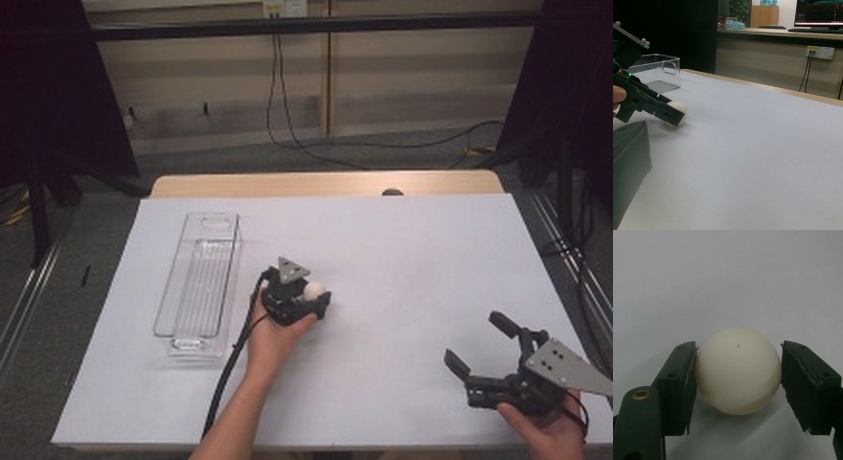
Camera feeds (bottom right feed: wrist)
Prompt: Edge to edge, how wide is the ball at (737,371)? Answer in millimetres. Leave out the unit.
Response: 32

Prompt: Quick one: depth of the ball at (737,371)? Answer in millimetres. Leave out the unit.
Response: 67

